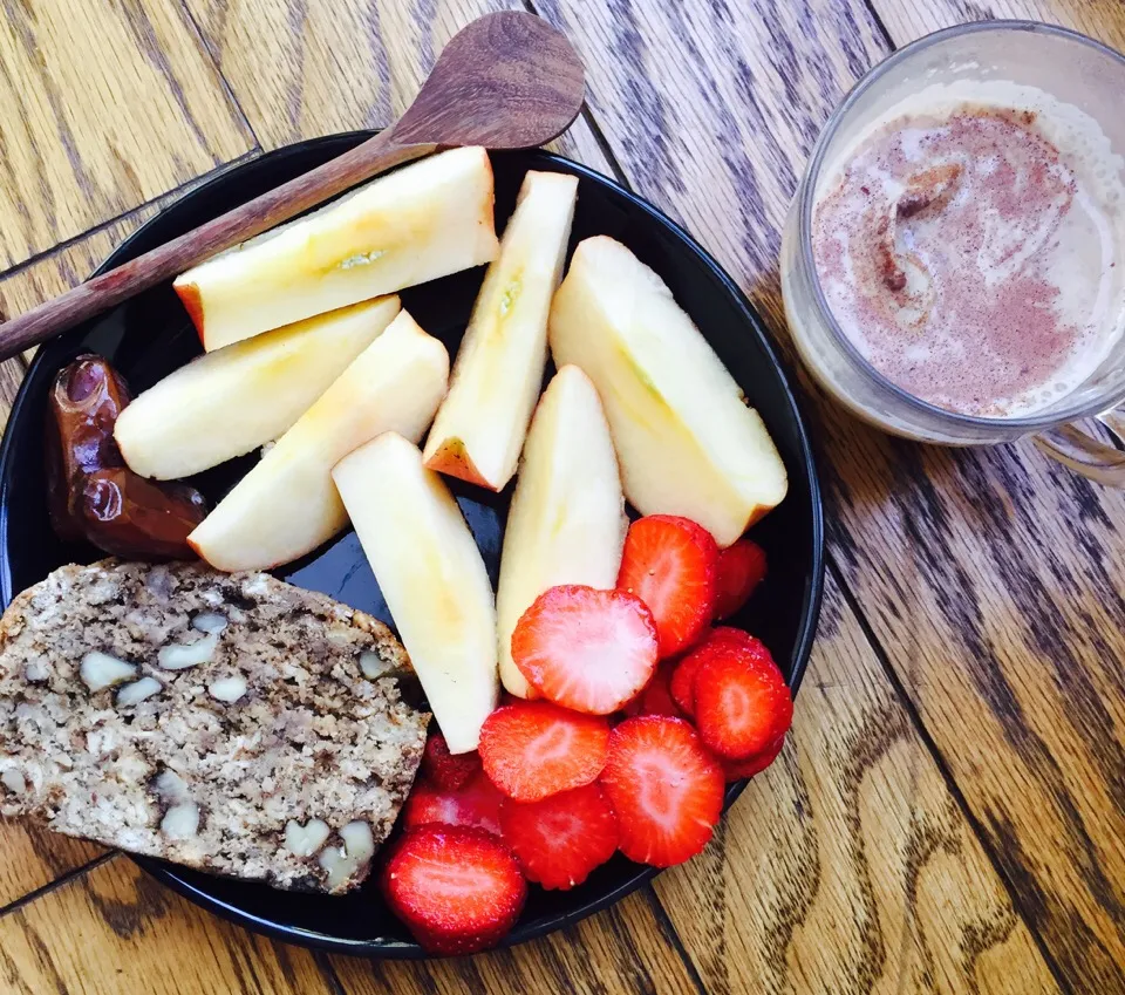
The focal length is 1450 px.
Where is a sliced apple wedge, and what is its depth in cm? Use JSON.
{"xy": [559, 509], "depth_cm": 33.7}
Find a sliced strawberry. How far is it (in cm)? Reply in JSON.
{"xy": [586, 647], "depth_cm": 32.6}
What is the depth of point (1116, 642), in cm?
36.6
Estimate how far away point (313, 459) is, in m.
0.336
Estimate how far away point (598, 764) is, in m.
0.329
